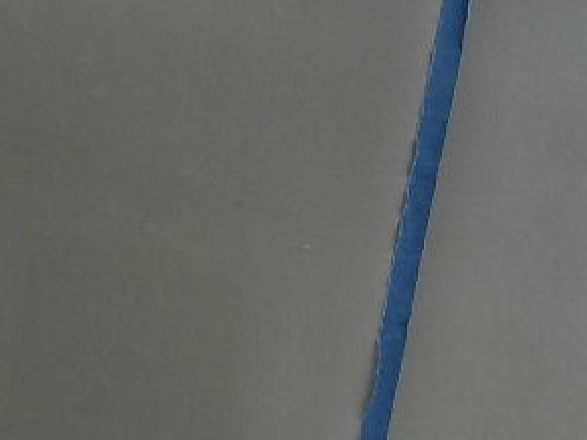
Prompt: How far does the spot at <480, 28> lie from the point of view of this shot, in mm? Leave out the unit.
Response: 312

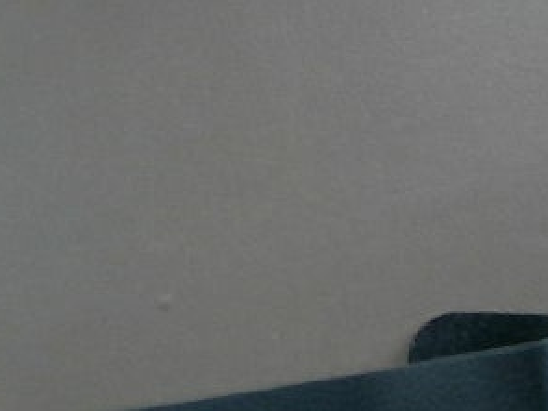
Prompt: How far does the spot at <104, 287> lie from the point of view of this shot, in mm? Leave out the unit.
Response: 217

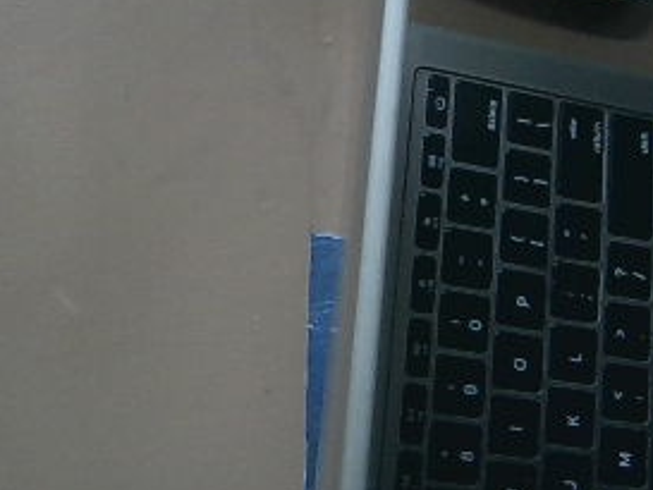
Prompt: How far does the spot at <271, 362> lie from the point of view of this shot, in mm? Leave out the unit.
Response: 327

